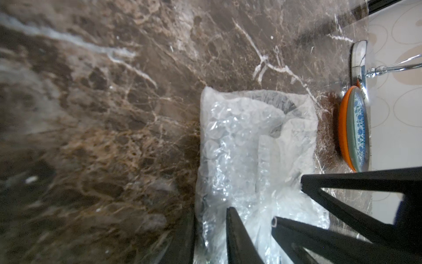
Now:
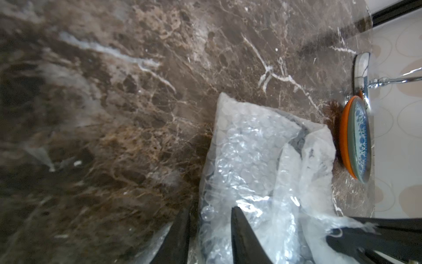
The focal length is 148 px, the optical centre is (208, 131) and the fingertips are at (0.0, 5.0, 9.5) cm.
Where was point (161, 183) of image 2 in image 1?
[143, 194]
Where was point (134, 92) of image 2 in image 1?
[103, 88]
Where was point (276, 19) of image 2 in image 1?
[271, 3]
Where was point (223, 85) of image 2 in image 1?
[213, 78]
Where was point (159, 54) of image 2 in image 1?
[134, 42]
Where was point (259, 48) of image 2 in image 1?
[252, 35]
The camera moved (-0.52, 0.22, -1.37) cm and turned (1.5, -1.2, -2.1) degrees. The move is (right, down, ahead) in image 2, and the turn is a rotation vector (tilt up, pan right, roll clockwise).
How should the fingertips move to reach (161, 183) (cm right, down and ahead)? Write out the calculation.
In image 1: (143, 194)
Lens distortion: small
With the camera's turn undone = (143, 194) rotated by (-1.5, 1.2, 2.1) degrees = (144, 196)
Parallax in x = 144 - 161 = -17 px
Pixels from centre = 144 - 208 = -64 px
Depth = (focal length · move right - pixels from centre · move ahead) / parallax = (148 · (-0.52) - (-64) · (-1.37)) / (-17) = (-76.96 - 87.68) / (-17) = -164.64 / (-17) = 9.7 cm
Right of the camera ≈ -3.1 cm
Down from the camera ≈ 3.2 cm
From the fingertips = (right, down, depth) - fingertips = (-3.1, 3.2, 9.7) - (0.0, 5.0, 9.5) = (-3.1, -1.8, 0.2) cm
If I closed now, would that point be between the fingertips? maybe
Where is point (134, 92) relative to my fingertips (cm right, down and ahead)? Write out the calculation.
In image 1: (103, 88)
Lens distortion: small
With the camera's turn undone = (103, 88) rotated by (-1.5, 1.2, 2.1) degrees = (110, 89)
Parallax in x = 110 - 134 = -24 px
Pixels from centre = 110 - 208 = -98 px
Depth = (focal length · move right - pixels from centre · move ahead) / parallax = (148 · (-0.52) - (-98) · (-1.37)) / (-24) = (-76.96 - 134.26) / (-24) = -211.22 / (-24) = 8.8 cm
Right of the camera = (x - centre x) · depth / focal length = (134 - 208) · 8.8 / 148 = -4.4 cm
Down from the camera = (y - centre y) · depth / focal length = (92 - 131) · 8.8 / 148 = -2.3 cm
From the fingertips = (right, down, depth) - fingertips = (-4.4, -2.3, 8.8) - (0.0, 5.0, 9.5) = (-4.4, -7.3, -0.7) cm
If I closed now, would that point be between the fingertips? no
